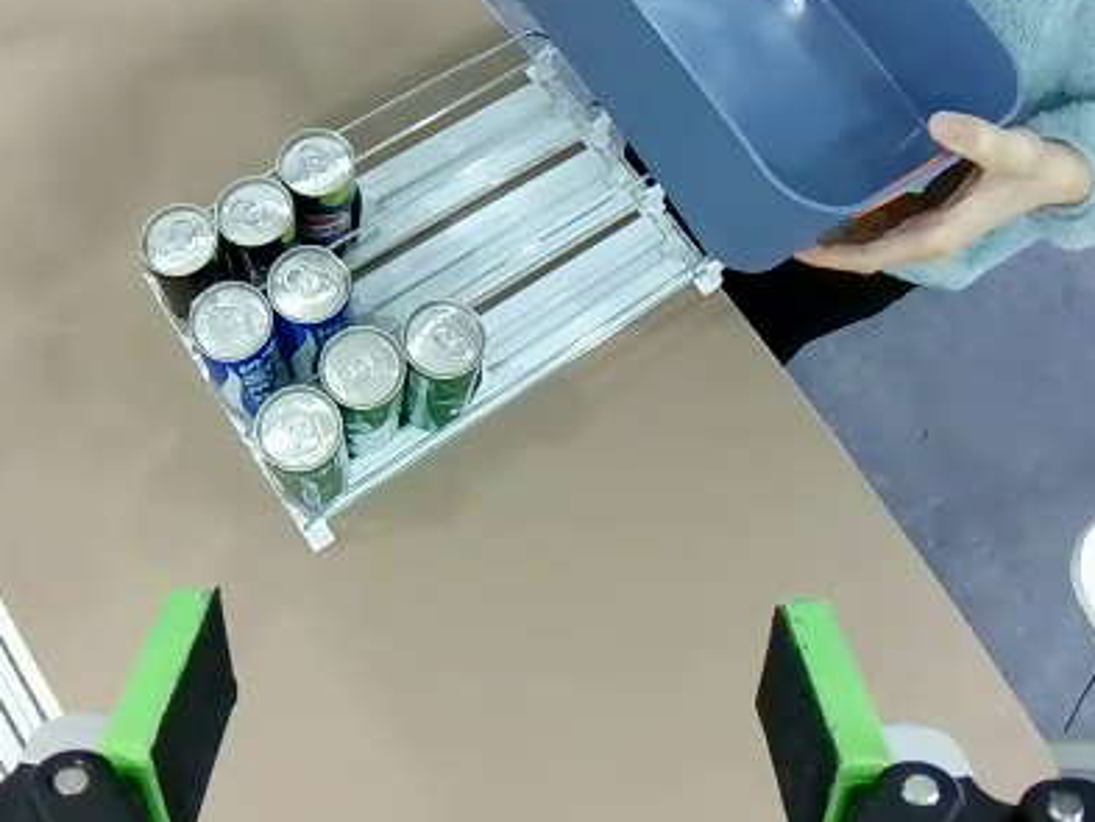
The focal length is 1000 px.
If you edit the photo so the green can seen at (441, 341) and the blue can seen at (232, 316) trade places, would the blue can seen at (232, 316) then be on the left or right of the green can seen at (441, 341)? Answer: right
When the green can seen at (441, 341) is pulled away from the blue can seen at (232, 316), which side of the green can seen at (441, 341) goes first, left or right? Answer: right
